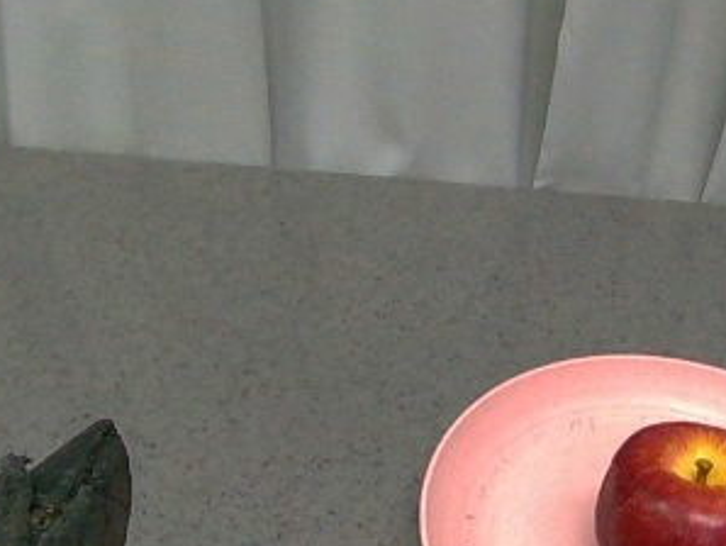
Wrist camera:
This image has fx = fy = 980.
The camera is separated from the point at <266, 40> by 27.8 inches.
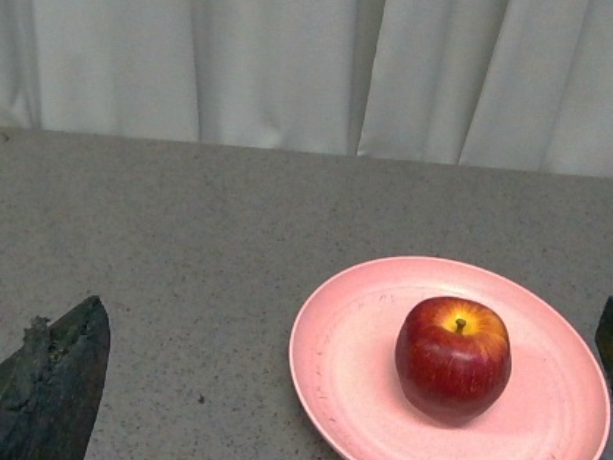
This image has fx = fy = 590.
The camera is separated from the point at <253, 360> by 18.0 inches.
